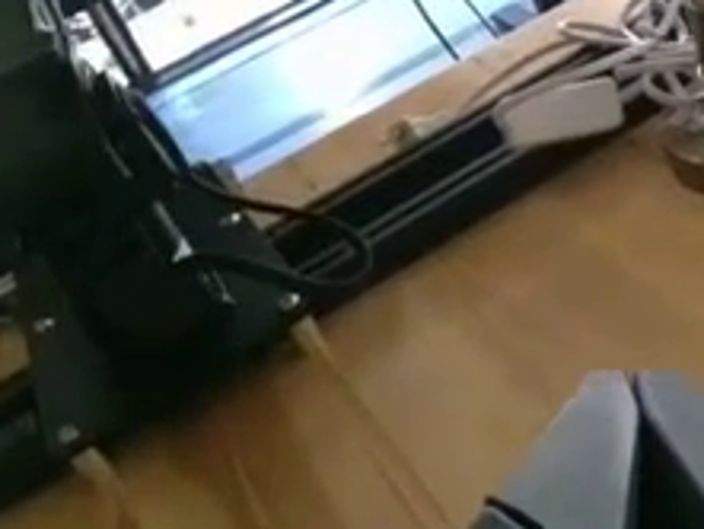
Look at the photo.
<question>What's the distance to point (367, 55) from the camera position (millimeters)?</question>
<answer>3089 millimeters</answer>
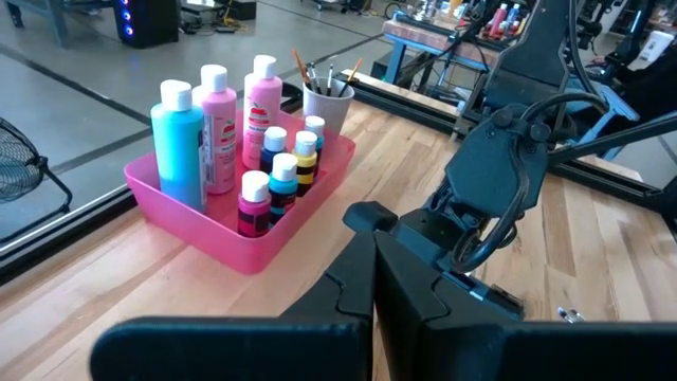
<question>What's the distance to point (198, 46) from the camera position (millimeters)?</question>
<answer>3393 millimeters</answer>
